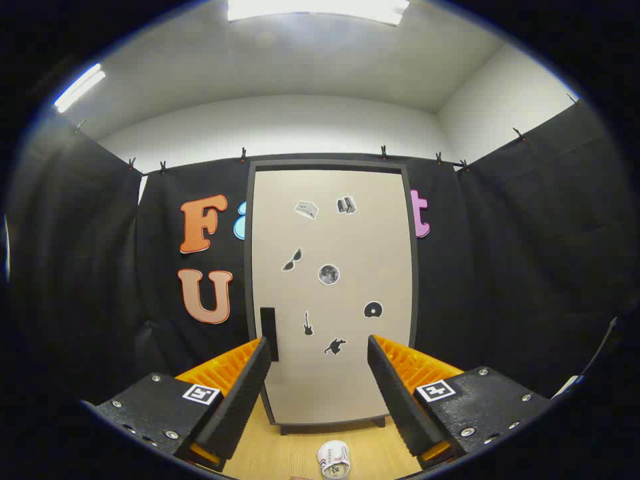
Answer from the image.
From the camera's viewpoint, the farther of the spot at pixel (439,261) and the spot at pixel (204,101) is the spot at pixel (204,101).
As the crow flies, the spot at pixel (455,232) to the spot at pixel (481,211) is 244 mm.
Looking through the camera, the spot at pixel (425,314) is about 936 mm away.
